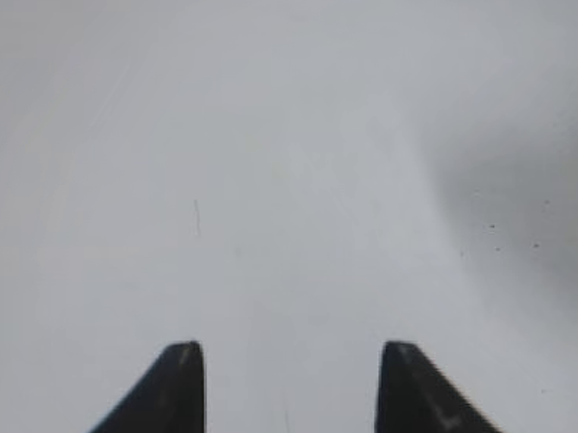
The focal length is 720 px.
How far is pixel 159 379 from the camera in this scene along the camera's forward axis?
0.10 meters

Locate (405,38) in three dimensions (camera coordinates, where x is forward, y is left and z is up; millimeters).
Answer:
(604, -97, 149)

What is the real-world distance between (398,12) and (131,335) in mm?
376

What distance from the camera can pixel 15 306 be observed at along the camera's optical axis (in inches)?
16.99

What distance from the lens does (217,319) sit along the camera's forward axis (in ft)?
1.39

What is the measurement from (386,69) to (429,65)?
0.03m

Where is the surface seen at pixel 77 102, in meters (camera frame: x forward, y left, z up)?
(0.560, 0.166, 0.090)

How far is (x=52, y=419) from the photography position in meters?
0.38

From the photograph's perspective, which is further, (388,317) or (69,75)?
(69,75)

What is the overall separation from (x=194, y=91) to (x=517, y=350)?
308 mm

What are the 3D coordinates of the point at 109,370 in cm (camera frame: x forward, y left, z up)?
(40.2, 10.0, -8.5)

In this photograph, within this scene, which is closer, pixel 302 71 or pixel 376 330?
pixel 376 330

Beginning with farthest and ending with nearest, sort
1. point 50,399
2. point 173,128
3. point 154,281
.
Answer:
1. point 173,128
2. point 154,281
3. point 50,399

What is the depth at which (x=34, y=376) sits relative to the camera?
40.0 centimetres

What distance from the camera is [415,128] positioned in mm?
529

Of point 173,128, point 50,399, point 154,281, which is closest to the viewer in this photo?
point 50,399

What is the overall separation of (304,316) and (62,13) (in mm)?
391

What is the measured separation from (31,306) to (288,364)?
0.16 meters

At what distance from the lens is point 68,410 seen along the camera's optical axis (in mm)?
386

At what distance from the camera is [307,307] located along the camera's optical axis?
0.43 metres

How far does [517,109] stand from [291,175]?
18.0cm

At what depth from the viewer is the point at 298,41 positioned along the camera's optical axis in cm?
60.5
